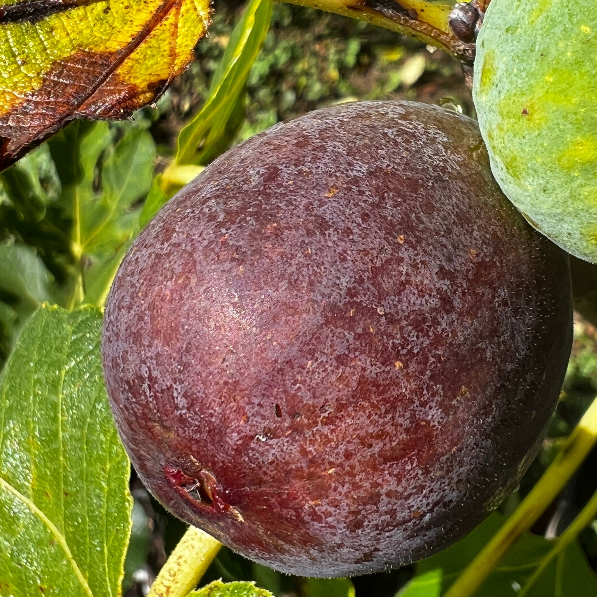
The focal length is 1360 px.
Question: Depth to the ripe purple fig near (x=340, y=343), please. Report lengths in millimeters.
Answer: About 148 mm from the camera.

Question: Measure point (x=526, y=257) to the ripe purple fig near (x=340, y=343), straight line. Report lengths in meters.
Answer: 0.026 m or so.

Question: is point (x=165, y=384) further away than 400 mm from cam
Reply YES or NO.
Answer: NO

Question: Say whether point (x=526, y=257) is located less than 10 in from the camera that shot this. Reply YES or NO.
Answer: YES

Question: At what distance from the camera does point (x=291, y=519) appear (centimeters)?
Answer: It's roughly 15.4 cm from the lens.

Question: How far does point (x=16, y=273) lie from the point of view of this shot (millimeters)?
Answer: About 276 mm from the camera.

